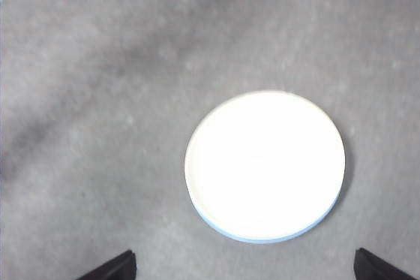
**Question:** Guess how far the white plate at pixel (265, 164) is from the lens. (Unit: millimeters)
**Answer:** 463 millimeters.

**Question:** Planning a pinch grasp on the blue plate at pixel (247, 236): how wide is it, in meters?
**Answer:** Around 0.212 meters across.

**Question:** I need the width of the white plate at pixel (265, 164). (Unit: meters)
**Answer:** Maybe 0.213 meters.

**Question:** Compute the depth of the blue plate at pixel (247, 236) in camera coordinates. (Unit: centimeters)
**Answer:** The depth is 40.7 centimeters.

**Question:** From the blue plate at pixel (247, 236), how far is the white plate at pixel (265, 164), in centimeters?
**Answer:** 10.8 centimeters

